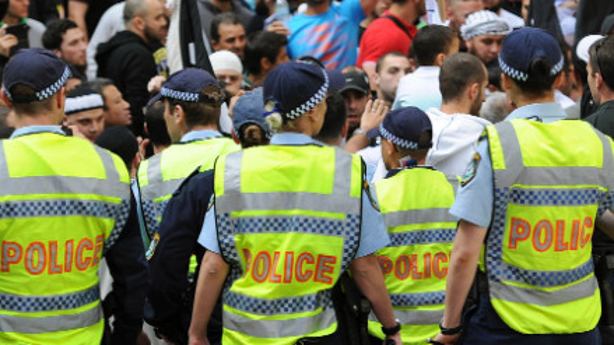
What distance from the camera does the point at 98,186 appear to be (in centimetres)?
1294

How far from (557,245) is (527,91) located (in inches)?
26.2

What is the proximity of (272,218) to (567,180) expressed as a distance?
112cm

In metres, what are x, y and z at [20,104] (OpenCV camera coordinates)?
(-1.05, -0.25, 13.04)

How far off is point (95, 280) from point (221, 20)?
29.8 feet

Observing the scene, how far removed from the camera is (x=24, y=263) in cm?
1281

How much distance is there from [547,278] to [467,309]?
0.38m

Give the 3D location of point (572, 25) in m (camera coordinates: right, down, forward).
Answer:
(1.81, -1.00, 24.11)

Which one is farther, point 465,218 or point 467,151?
point 467,151

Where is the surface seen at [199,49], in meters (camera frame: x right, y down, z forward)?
(-0.65, -0.74, 21.35)

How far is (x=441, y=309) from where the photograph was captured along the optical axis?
14616mm

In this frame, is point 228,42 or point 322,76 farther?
point 228,42

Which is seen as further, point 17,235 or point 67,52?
point 67,52

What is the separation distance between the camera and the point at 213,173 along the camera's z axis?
1317 centimetres

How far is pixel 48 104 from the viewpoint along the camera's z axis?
13.1m

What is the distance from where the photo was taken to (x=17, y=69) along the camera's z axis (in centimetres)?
1305

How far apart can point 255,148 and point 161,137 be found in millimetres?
3094

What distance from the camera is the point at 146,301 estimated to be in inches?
538

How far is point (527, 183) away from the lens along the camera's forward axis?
12797 millimetres

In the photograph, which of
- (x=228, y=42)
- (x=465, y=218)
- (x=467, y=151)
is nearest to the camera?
(x=465, y=218)

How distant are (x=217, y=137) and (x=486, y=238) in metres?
1.99

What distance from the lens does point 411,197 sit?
47.6 feet

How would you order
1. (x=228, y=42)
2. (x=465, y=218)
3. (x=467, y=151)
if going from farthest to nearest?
(x=228, y=42) → (x=467, y=151) → (x=465, y=218)
